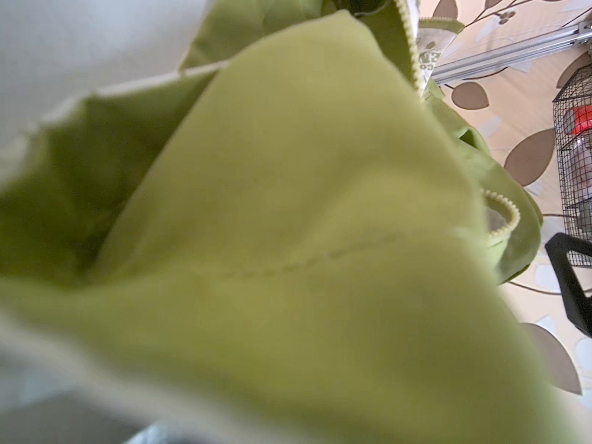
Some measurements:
The camera is separated from point [553, 127] by 59 centimetres.
Seen from the camera, point [581, 78] lies at a depth of 53 centimetres.
Seen from the camera, point [587, 130] lies at a depth of 46 centimetres.
Point [547, 365] lies at roughly 56 centimetres from the camera.
